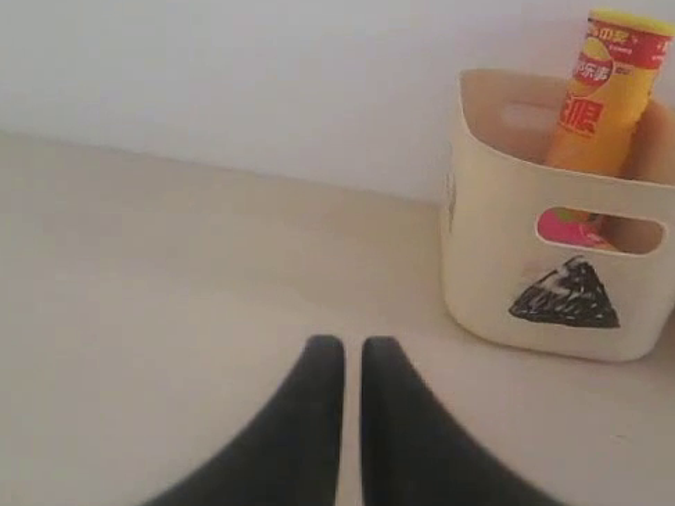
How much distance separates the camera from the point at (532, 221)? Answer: about 427 mm
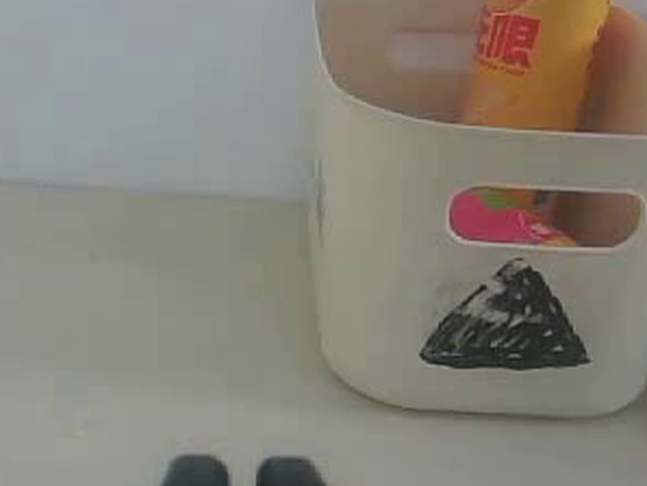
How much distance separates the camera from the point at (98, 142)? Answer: about 693 mm
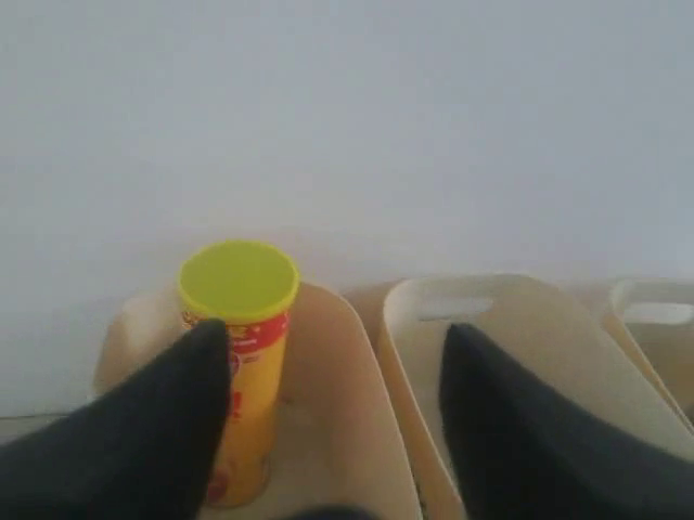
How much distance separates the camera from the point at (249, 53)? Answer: about 335 mm
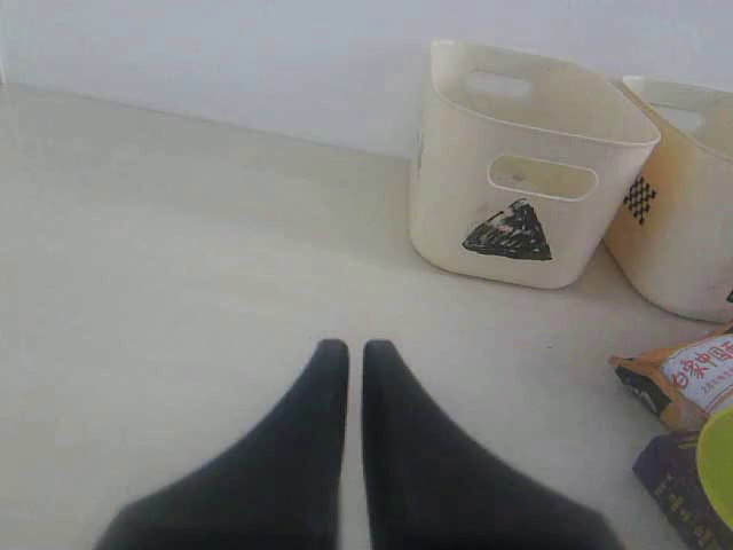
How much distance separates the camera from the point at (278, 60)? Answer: about 650 mm
